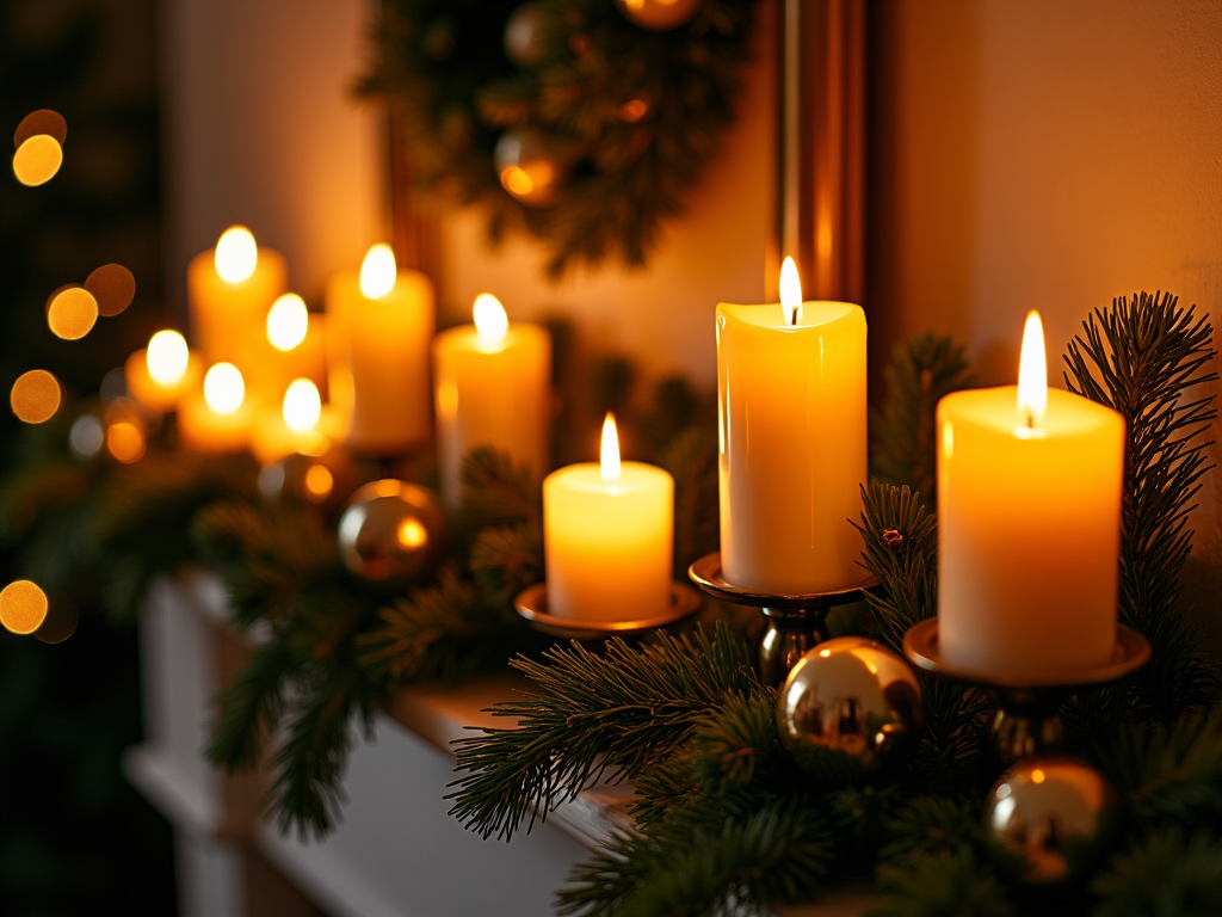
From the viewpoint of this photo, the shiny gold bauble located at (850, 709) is 69.7 centimetres away.
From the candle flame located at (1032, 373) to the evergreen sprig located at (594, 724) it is 23.9 centimetres.
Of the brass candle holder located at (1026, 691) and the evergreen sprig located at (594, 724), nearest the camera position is the brass candle holder.
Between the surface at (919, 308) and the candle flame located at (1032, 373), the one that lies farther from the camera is the surface at (919, 308).
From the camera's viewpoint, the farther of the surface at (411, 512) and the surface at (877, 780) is the surface at (411, 512).
